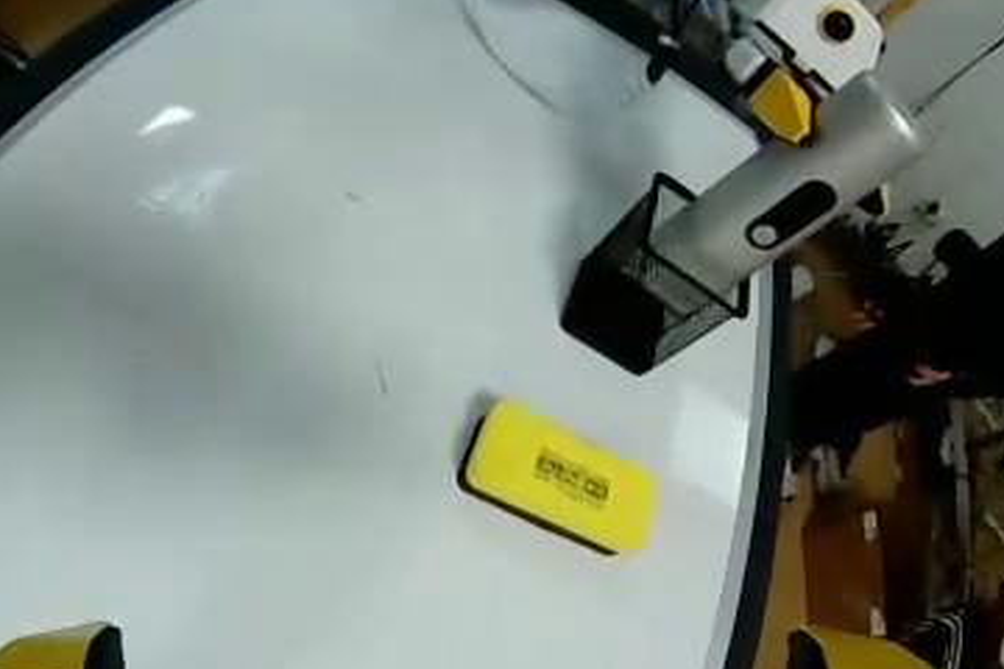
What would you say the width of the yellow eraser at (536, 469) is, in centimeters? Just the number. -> 5.0
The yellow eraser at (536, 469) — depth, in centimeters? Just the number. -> 30.1
